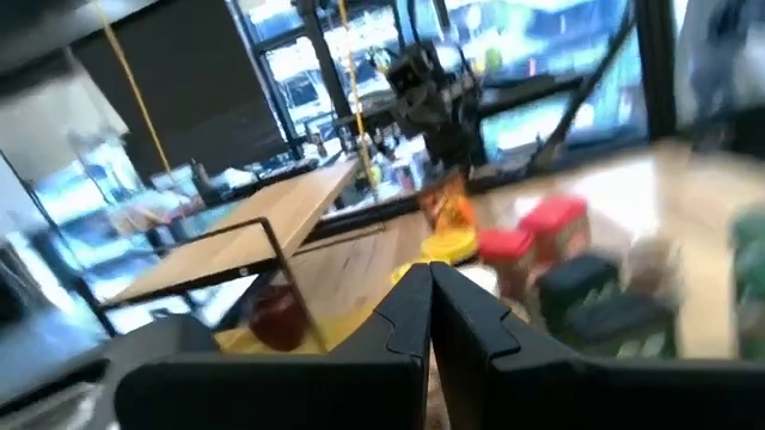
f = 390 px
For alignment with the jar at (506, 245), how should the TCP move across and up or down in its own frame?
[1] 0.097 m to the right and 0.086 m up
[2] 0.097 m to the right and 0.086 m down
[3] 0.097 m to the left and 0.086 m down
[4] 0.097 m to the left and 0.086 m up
2

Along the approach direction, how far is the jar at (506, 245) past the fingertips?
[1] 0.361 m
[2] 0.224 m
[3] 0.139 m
2

